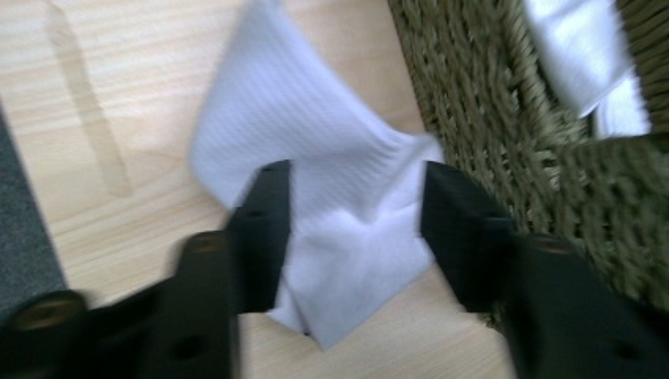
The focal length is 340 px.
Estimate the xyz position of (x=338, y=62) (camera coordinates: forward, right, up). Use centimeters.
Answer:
(17.3, 0.2, 6.4)

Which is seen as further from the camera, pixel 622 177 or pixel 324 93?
pixel 324 93

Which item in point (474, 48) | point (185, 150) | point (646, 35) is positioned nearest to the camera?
point (646, 35)

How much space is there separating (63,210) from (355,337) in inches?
5.75

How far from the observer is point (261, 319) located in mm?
164

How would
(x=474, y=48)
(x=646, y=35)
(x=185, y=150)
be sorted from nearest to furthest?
(x=646, y=35) < (x=474, y=48) < (x=185, y=150)

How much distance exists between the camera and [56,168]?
146 millimetres

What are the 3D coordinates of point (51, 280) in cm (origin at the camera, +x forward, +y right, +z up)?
(70.2, -58.6, -18.7)

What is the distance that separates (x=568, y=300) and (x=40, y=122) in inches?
7.63

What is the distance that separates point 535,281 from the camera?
6.3 cm

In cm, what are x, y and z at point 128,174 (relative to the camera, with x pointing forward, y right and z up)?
(15.2, -9.2, 0.7)

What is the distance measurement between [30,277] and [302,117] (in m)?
0.835

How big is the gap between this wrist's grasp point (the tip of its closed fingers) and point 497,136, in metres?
0.062

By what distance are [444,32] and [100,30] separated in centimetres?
15.1

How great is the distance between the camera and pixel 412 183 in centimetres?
17.3

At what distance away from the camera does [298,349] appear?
6.59 inches

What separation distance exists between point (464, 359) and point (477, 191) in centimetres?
13.7

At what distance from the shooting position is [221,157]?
0.157 meters

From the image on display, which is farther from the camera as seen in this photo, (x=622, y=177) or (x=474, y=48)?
(x=474, y=48)

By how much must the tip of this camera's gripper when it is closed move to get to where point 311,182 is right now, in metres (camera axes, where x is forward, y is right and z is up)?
(0.054, -0.021, 0.006)

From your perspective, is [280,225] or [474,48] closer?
[280,225]

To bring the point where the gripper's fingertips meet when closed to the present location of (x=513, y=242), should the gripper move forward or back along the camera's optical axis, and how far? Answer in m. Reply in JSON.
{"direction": "back", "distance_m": 0.034}

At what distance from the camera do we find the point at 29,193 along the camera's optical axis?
27.32 inches

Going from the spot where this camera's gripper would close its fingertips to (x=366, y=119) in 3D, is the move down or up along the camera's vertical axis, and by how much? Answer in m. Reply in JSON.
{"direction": "up", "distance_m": 0.035}

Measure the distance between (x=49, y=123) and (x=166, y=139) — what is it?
47mm

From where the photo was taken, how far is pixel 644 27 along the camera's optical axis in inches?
3.06

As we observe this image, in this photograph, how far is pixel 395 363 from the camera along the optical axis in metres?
0.178
